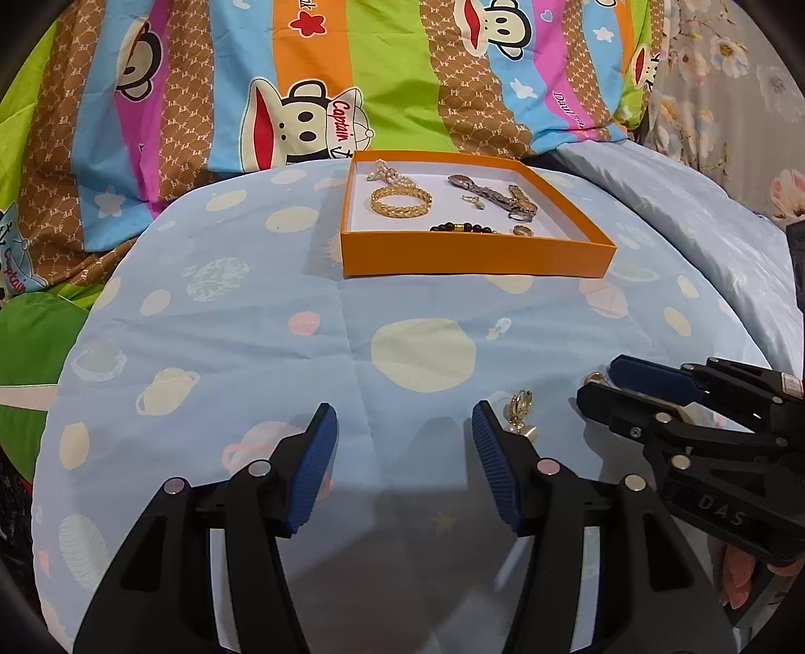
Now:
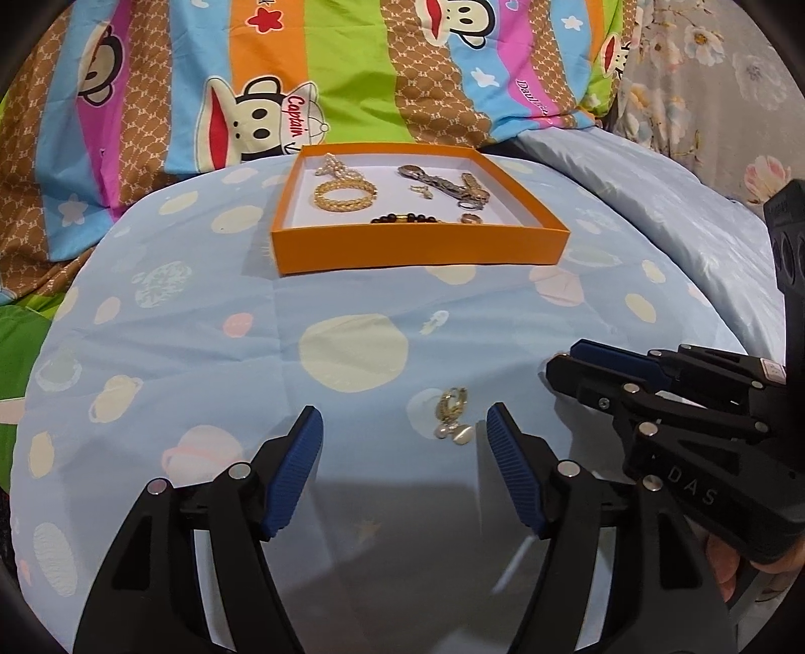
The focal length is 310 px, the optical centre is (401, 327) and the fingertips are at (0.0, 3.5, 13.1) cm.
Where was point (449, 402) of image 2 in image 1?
[518, 403]
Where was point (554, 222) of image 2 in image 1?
[600, 236]
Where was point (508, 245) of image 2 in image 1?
[559, 257]
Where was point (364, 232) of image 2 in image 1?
[426, 239]
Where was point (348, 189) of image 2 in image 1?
[403, 196]
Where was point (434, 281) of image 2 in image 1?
[494, 290]
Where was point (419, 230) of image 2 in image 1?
[477, 240]
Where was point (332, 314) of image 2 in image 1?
[402, 316]
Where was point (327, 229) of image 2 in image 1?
[391, 234]
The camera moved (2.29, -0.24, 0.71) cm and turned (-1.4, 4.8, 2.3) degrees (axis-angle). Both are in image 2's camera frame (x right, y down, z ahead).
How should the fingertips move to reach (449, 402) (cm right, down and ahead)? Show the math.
Match in image 1: (518, 403)
Lens distortion: too large to triangulate
Estimated depth ≈ 13.7 cm
Right of the camera = (x - centre x) × depth / focal length = (449 - 401) × 13.7 / 310 = 2.1 cm
Down from the camera = (y - centre y) × depth / focal length = (402 - 327) × 13.7 / 310 = 3.3 cm
From the fingertips = (right, down, depth) - fingertips = (2.1, 3.3, 13.7) - (0.0, 3.5, 13.1) = (2.1, -0.2, 0.6) cm
Between the fingers? maybe
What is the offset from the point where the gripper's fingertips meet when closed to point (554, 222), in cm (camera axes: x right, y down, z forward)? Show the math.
Match in image 1: (600, 236)
Lens distortion: too large to triangulate
Estimated depth ≈ 21.5 cm
Right of the camera ≈ 12.1 cm
Down from the camera ≈ -8.3 cm
From the fingertips = (right, down, depth) - fingertips = (12.1, -8.3, 21.5) - (0.0, 3.5, 13.1) = (12.1, -11.8, 8.4) cm
Between the fingers? no
